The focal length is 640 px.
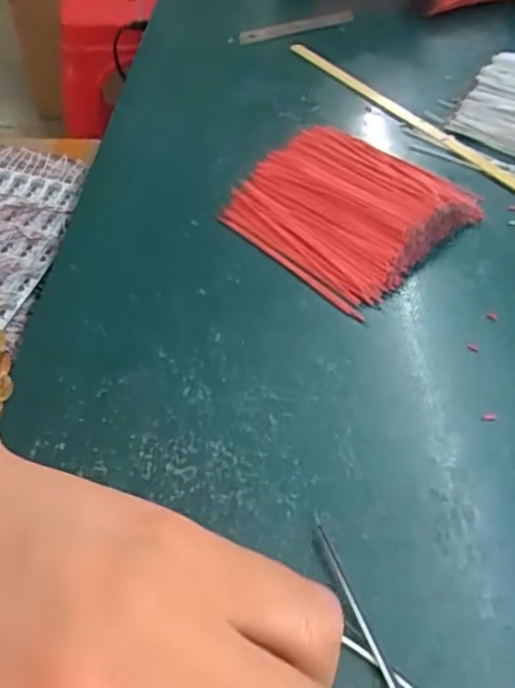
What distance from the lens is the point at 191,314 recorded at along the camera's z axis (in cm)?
25.4

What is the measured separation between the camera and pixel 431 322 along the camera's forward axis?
256 millimetres

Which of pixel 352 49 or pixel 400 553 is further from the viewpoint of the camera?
pixel 352 49

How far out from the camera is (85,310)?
25.1 centimetres

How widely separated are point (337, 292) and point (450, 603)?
12.8 centimetres

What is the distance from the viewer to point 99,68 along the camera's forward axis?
122.8 centimetres

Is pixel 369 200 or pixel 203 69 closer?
pixel 369 200

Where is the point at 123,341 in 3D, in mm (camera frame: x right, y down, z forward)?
(-51, -1, 244)

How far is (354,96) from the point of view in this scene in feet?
1.26

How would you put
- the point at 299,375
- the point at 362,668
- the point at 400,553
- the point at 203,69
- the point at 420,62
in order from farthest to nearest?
the point at 420,62 → the point at 203,69 → the point at 299,375 → the point at 400,553 → the point at 362,668

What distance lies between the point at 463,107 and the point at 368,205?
0.12m

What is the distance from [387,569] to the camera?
0.18 meters

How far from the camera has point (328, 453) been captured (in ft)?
0.69

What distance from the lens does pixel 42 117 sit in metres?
1.96

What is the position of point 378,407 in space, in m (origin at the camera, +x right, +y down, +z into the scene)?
(0.043, 0.022, 0.226)

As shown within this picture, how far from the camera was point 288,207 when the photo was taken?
29.2 centimetres

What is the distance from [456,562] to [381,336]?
0.09 m

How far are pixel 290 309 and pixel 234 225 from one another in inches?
2.31

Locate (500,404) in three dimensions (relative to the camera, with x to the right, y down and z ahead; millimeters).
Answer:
(86, 21, 227)

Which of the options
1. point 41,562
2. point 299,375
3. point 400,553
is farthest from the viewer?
point 299,375

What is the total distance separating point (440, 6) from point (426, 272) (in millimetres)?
291

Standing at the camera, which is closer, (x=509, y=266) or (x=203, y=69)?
(x=509, y=266)

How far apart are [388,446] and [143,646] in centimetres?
13.3
